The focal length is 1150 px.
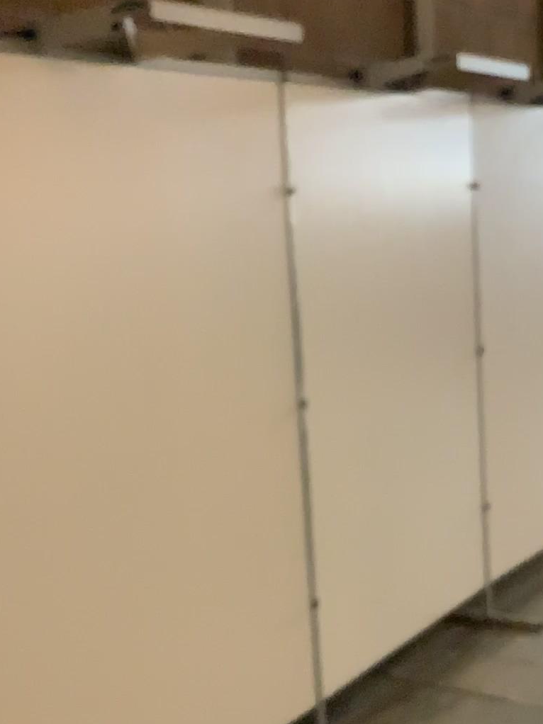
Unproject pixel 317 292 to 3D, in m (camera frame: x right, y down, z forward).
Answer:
(0.13, -0.20, 3.36)

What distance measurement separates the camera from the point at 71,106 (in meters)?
2.55

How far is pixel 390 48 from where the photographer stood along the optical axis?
420 cm

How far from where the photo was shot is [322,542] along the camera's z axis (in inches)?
133

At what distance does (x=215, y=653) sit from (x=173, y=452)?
583 millimetres

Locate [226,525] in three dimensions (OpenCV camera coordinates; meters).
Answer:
(-0.12, 0.44, 3.03)

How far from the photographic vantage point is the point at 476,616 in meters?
4.36

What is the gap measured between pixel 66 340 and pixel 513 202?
8.12 ft

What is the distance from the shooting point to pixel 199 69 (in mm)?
2890

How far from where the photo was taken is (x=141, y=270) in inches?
108

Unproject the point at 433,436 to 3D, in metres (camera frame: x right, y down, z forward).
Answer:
(0.56, 0.26, 3.96)

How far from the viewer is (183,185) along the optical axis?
2866mm

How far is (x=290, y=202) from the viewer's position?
3241mm

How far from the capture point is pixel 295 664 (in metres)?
3.32

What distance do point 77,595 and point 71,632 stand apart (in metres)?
0.08
